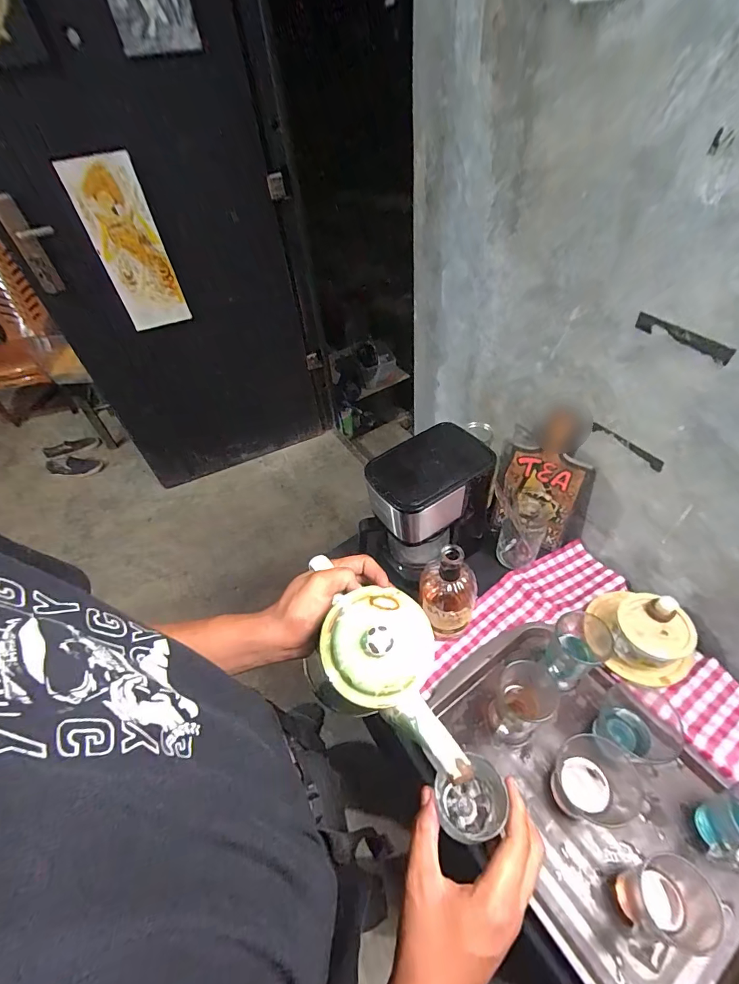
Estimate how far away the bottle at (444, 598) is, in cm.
67.8
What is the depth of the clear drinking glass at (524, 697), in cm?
61.4
